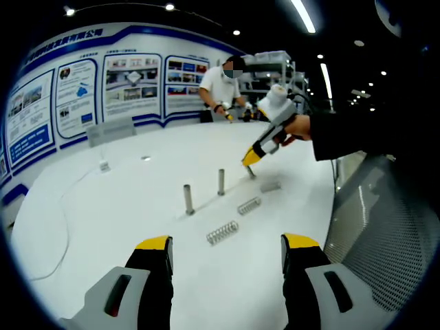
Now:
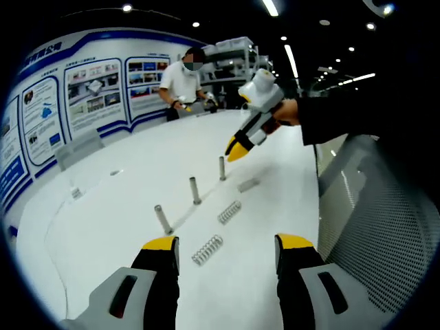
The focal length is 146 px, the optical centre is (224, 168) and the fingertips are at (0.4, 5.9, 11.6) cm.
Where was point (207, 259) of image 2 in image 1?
[221, 240]
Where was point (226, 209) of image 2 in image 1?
[247, 202]
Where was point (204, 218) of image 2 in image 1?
[225, 207]
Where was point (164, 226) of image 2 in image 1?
[187, 206]
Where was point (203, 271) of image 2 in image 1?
[214, 250]
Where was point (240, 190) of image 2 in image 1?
[262, 190]
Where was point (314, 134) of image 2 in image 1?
[325, 150]
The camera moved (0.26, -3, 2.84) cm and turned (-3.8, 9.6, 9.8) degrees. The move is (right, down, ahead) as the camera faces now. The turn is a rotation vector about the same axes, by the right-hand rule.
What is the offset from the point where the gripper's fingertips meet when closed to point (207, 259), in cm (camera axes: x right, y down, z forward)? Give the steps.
Same point in image 1: (221, 240)
Lens distortion: too large to triangulate
Estimated depth ≈ 17.5 cm
Right of the camera ≈ -2.4 cm
Down from the camera ≈ 12.6 cm
From the fingertips = (right, down, depth) - fingertips = (-2.4, 12.6, 17.5) - (0.4, 5.9, 11.6) = (-2.8, 6.7, 5.9) cm
Between the fingers? no
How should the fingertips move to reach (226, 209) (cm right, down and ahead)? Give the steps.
Same point in image 1: (247, 202)
Lens distortion: small
With the camera's turn undone = (247, 202) rotated by (3.8, -9.6, -9.8) degrees = (227, 189)
Disparity in y = 189 - 209 = -20 px
Pixels from centre = 189 - 168 = 21 px
Depth = (focal length * move down - pixels from centre * move ahead) / disparity = (146 * (-3) - 21 * 2.84) / (-20) = (-438 - 59.64) / (-20) = -497.64 / (-20) = 24.9 cm
Right of the camera = (x - centre x) * depth / focal length = (226 - 224) * 24.9 / 146 = 0.3 cm
Down from the camera = (y - centre y) * depth / focal length = (209 - 168) * 24.9 / 146 = 7.0 cm
From the fingertips = (right, down, depth) - fingertips = (0.3, 7.0, 24.9) - (0.4, 5.9, 11.6) = (-0.1, 1.1, 13.3) cm
Between the fingers? no
